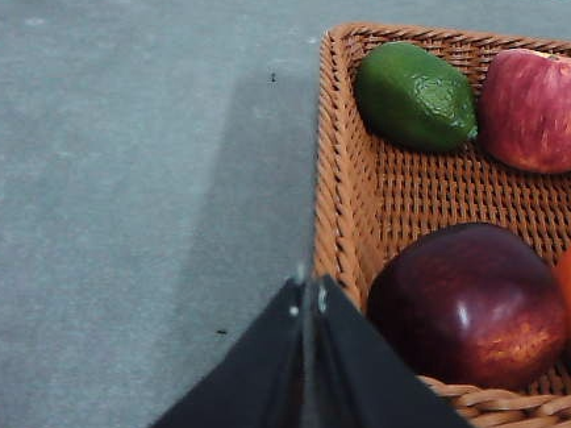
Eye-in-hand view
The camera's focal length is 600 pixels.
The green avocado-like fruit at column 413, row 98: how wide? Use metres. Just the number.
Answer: 0.057
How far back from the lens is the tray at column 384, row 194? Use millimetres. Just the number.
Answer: 333
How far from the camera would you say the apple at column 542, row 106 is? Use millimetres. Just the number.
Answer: 324
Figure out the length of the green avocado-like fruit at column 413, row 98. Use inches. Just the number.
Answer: 3.2
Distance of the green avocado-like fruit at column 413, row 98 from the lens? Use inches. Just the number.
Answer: 13.6
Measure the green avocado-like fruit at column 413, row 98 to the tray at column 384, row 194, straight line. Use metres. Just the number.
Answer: 0.059
